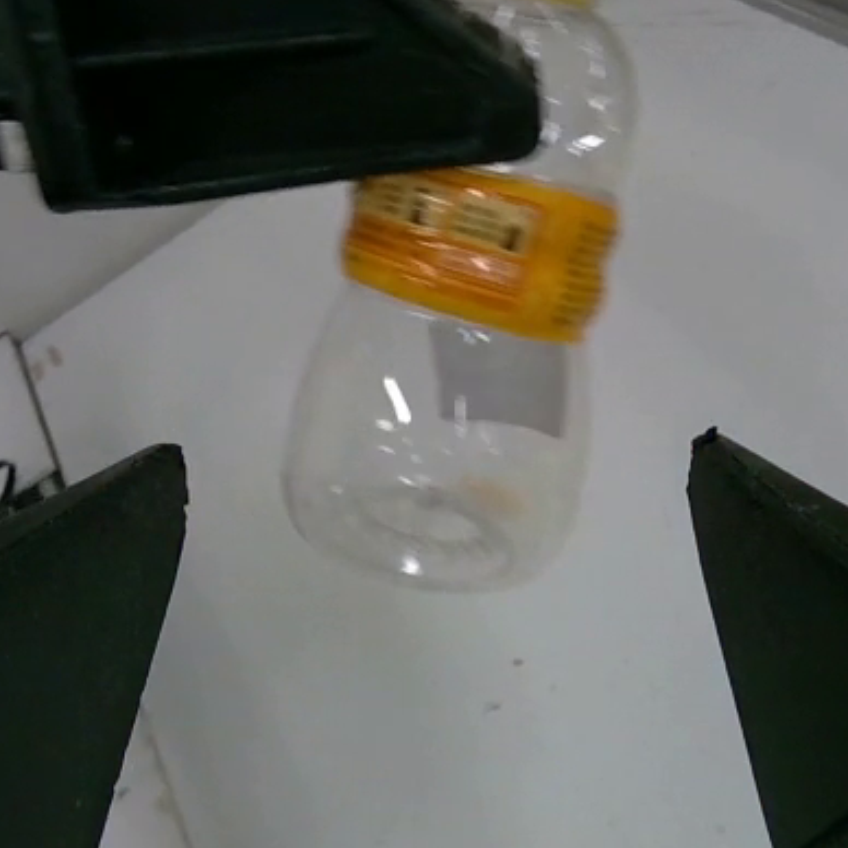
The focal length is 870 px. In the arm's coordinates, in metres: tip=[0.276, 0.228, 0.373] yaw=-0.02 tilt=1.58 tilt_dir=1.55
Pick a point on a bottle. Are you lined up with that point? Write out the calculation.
Bottle: at (475, 318)
Going straight down, the gripper lands at: (670, 844)
Error right in the image: about 0.006 m (measured parallel to the ground, though from here the point appears left of the landing spot)
Error up in the image: about 0.033 m
Image right, in the arm's axes = (cos(yaw), sin(yaw)) = (cos(-0.02), sin(-0.02)) = (1.000, -0.020)
Image up, in the arm's axes = (-sin(yaw), cos(yaw)) = (0.020, 1.000)
Move = error right * image right + error up * image up = 0.006 * (1.000, -0.020) + 0.033 * (0.020, 1.000) = (0.007, 0.033) m
Target = tip + move = (0.276, 0.228) + (0.007, 0.033) = (0.283, 0.261) m
Distance to move = sqrt(0.007^2 + 0.033^2) = 0.034 m
Lined up (within 0.02 m)? 0.034 >= 0.02, so no
